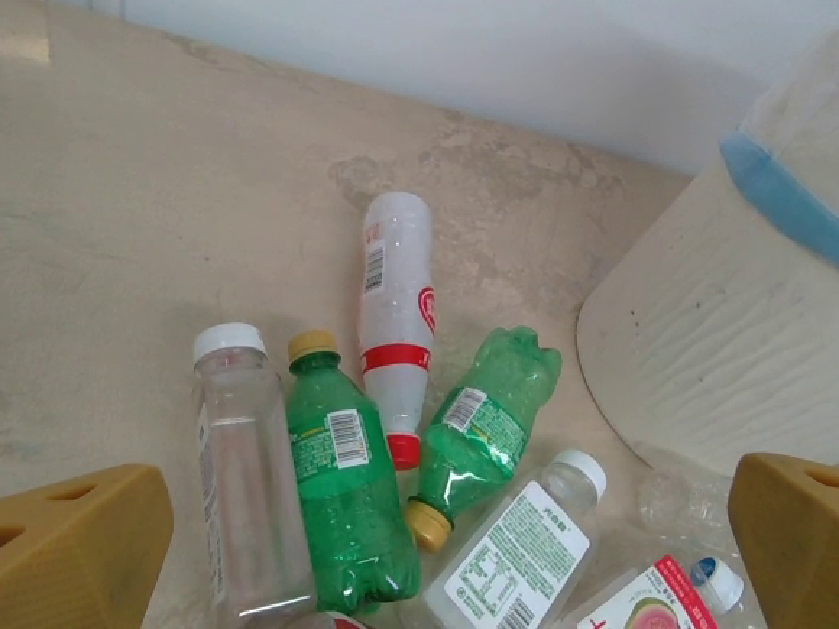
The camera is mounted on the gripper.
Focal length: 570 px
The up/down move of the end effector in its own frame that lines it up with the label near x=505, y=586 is 219 mm down.
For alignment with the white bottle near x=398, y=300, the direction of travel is left.
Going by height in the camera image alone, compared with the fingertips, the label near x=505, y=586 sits lower.
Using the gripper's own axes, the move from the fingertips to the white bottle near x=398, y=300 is 31 mm to the left, 112 mm down and 274 mm forward.
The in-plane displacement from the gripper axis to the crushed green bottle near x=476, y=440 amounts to 20 mm to the right and 170 mm down.
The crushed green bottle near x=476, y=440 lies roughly 263 mm from the fingertips.
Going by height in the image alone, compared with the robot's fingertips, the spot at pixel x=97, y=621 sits lower.
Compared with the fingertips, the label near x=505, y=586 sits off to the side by 35 mm to the right.
